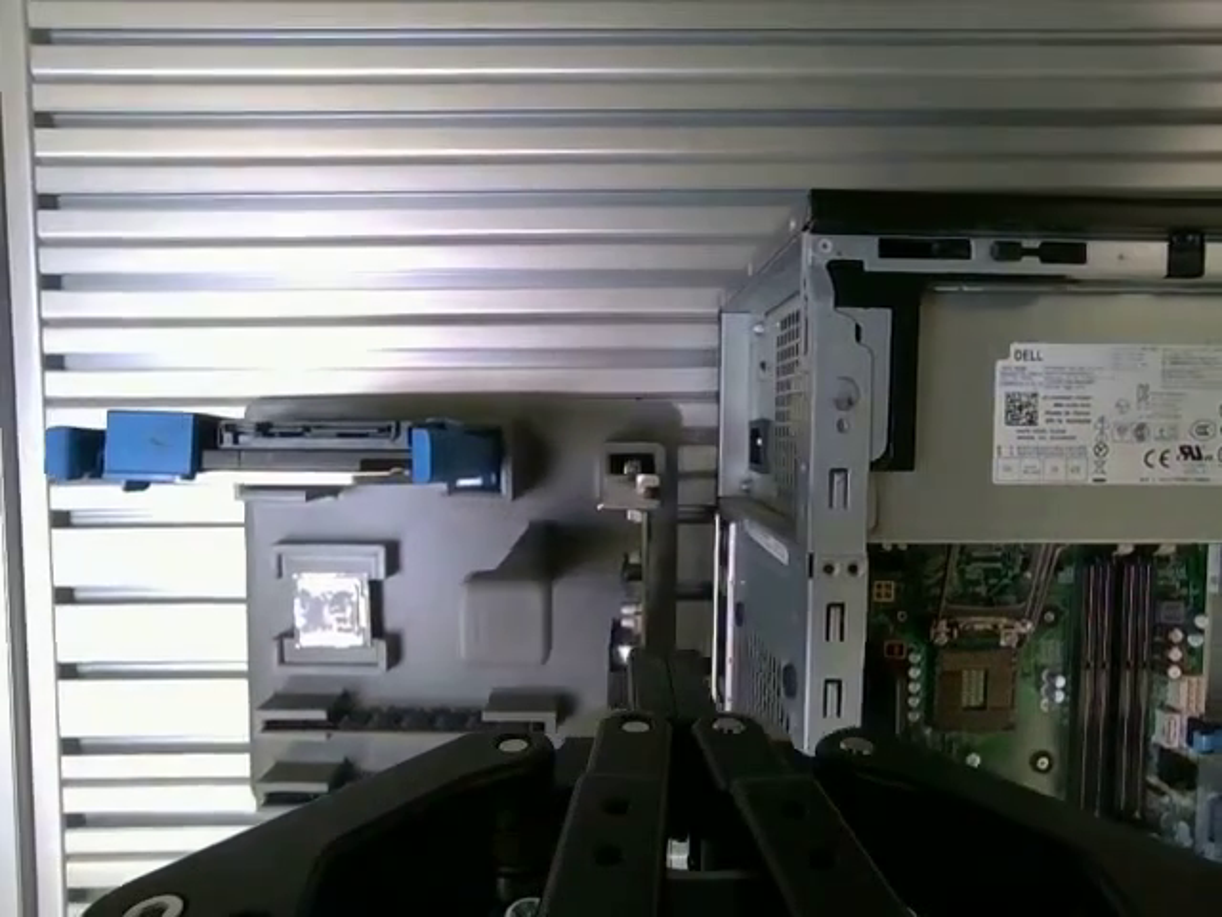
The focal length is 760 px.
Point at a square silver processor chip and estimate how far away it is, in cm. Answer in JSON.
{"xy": [329, 600], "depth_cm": 36.5}
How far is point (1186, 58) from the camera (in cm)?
37.0
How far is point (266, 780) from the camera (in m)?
0.362
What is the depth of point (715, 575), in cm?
37.5
